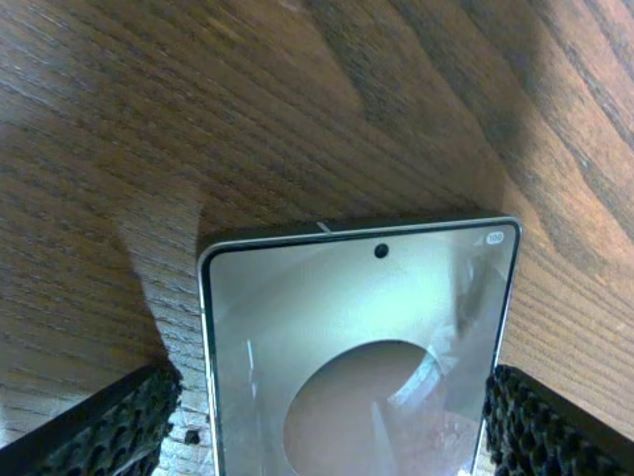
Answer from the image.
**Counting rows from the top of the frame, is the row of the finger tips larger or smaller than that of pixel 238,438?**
smaller

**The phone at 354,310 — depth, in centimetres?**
9.7

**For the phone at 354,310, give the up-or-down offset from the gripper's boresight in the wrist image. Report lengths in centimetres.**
1.5 up

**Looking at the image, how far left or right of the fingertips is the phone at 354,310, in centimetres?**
0.7 to the right

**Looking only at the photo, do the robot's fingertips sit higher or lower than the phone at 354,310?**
lower

